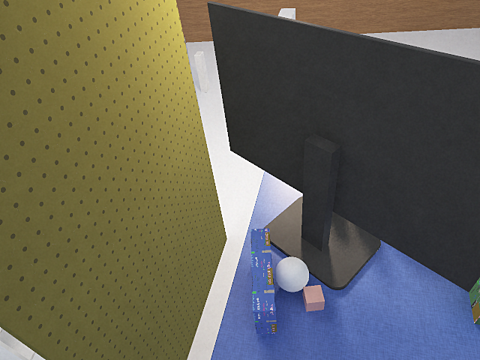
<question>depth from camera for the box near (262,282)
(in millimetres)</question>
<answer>roughly 595 mm</answer>
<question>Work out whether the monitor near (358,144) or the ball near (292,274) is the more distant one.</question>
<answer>the ball</answer>
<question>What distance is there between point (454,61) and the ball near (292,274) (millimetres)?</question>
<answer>roughly 427 mm</answer>
